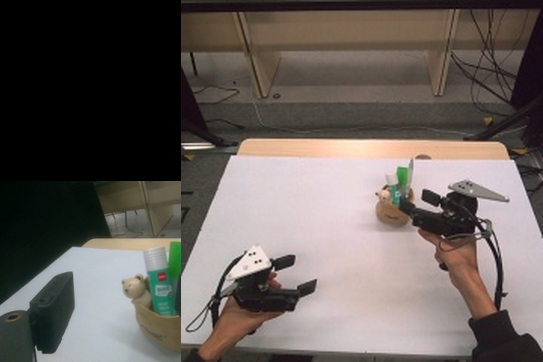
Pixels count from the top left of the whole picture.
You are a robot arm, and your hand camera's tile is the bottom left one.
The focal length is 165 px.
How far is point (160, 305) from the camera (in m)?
0.188
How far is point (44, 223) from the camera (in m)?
1.218
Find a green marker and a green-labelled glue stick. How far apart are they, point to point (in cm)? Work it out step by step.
Green marker: pixel (179, 260), depth: about 18.6 cm
Green-labelled glue stick: pixel (159, 283), depth: about 18.6 cm
Offset in the image plane: about 3.4 cm
Depth offset = 18.6 - 18.6 = 0.0 cm
Total distance = sqrt(offset in the image plane^2 + depth offset^2) = sqrt(3.4^2 + 0.0^2) = 3.4 cm
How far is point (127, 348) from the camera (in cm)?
23.9
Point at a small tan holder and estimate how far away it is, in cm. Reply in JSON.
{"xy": [165, 330], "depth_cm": 18.3}
